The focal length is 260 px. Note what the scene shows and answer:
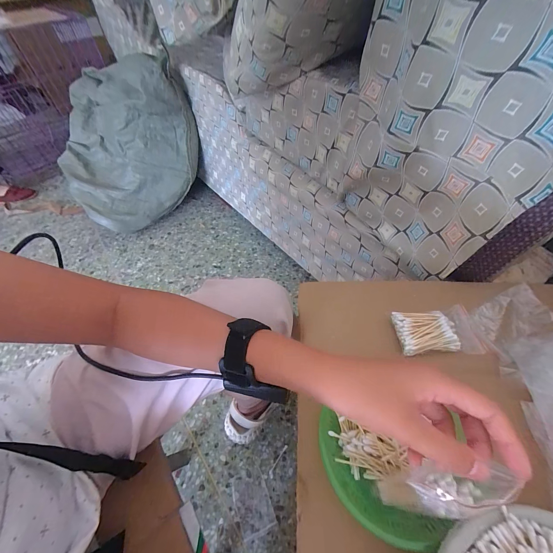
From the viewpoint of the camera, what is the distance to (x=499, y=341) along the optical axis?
37.9 centimetres

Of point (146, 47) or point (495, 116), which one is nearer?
point (495, 116)

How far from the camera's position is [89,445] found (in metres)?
0.32

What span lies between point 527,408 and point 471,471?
0.655 feet

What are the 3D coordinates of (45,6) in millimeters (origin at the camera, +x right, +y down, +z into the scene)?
(-1169, -1367, 1335)

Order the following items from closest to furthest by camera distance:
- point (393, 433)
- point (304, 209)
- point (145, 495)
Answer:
point (393, 433) → point (145, 495) → point (304, 209)

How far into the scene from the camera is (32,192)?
1.36 meters

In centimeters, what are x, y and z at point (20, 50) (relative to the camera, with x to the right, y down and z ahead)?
(-140.6, -123.7, 144.5)

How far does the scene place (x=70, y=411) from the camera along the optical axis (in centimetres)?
30.9

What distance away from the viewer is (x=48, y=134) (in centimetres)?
161.0

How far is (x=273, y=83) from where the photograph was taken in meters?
0.56

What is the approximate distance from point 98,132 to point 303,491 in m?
1.38

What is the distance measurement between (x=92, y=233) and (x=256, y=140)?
89.9 cm

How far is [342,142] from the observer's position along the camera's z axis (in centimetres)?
53.1

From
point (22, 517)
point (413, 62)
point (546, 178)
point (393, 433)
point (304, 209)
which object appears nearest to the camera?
point (393, 433)

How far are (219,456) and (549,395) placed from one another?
683mm

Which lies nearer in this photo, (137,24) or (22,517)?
(22,517)

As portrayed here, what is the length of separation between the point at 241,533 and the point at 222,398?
0.978 feet

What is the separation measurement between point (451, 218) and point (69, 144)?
141.8 centimetres

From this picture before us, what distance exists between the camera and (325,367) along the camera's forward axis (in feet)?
0.70

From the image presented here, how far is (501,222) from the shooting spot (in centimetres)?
35.1

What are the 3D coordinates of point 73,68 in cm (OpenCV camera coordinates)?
(-109.0, -112.1, 141.7)

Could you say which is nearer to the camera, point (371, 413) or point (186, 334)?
point (371, 413)
